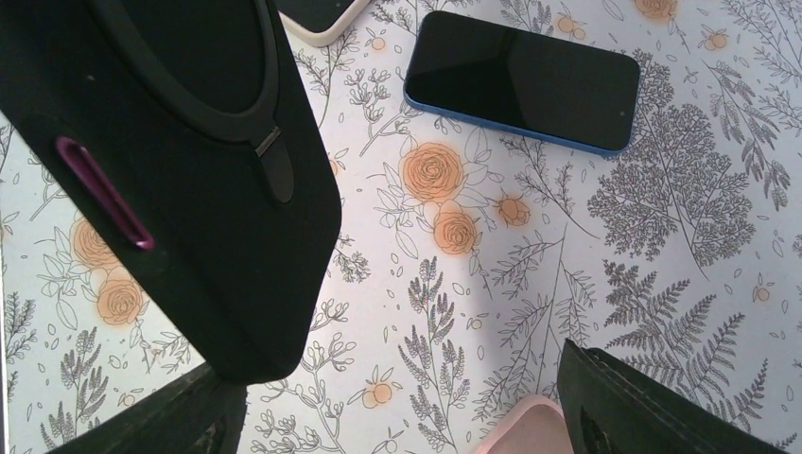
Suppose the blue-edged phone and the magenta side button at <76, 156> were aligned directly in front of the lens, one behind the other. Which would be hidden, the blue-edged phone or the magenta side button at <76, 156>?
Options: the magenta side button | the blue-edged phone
the blue-edged phone

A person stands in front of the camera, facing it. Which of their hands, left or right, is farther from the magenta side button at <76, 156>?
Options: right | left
left

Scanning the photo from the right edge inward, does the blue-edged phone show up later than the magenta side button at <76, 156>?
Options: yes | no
no

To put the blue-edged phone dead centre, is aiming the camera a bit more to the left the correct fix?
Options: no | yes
no

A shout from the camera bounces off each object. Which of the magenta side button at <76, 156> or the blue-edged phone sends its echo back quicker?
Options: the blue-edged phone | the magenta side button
the magenta side button

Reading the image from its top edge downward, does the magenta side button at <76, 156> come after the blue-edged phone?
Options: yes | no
yes

